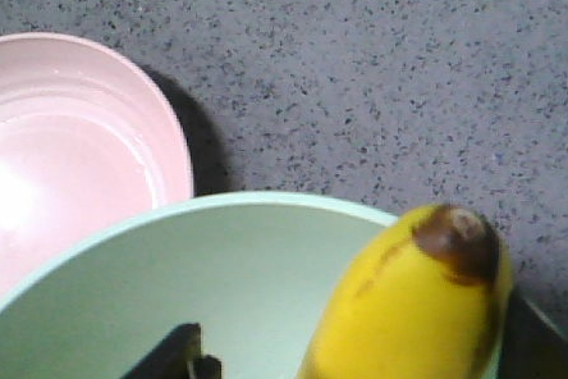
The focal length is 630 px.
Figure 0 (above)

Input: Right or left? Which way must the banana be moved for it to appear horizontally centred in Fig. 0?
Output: left
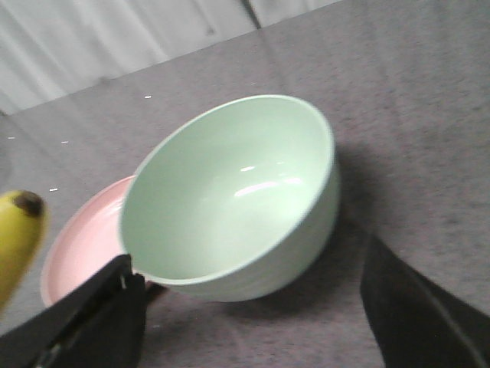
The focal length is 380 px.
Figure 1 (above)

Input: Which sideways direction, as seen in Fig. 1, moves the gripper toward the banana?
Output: left
